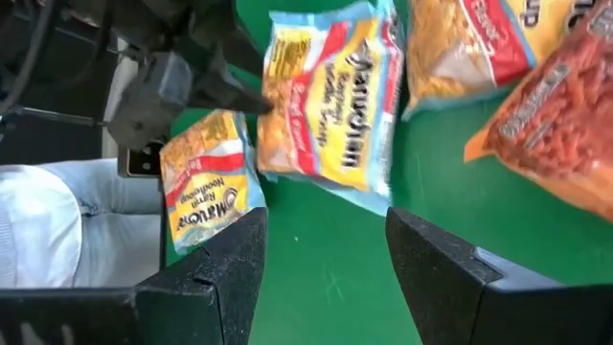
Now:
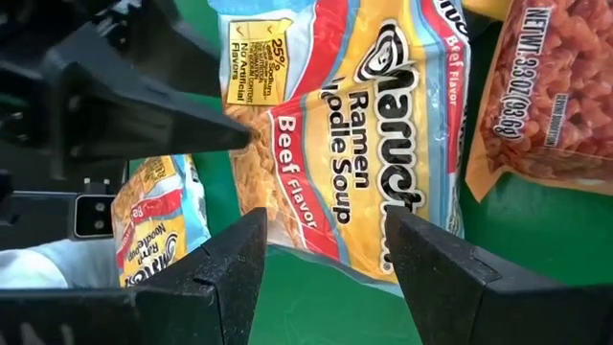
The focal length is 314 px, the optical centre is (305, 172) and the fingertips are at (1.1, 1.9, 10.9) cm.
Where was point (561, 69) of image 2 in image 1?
[555, 108]
